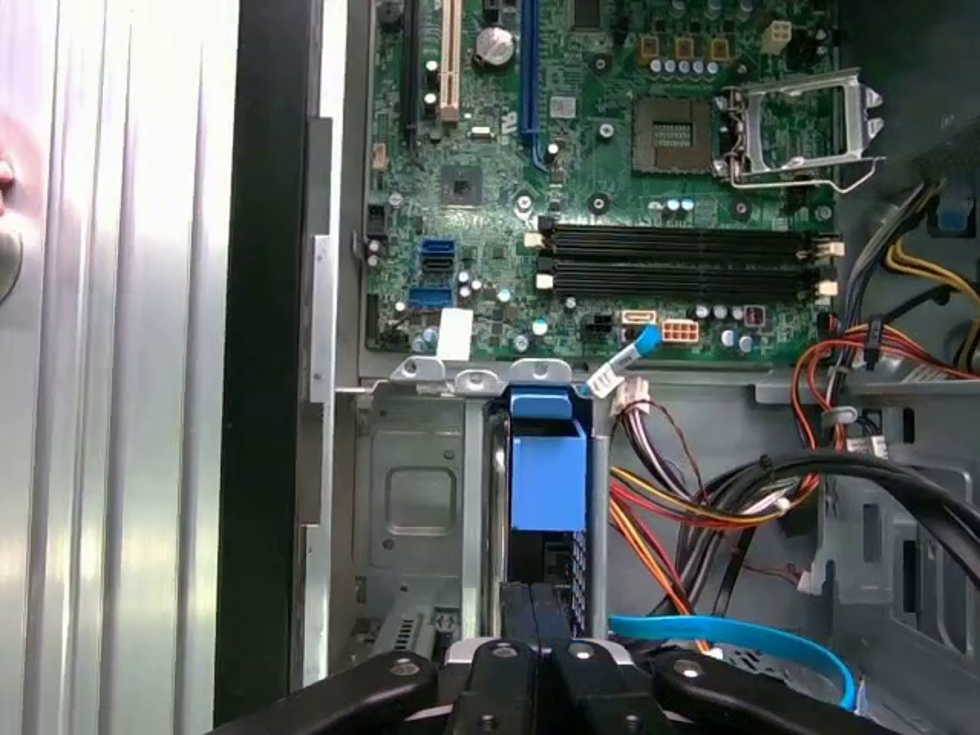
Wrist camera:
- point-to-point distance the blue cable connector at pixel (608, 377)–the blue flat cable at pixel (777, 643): 12.2 cm
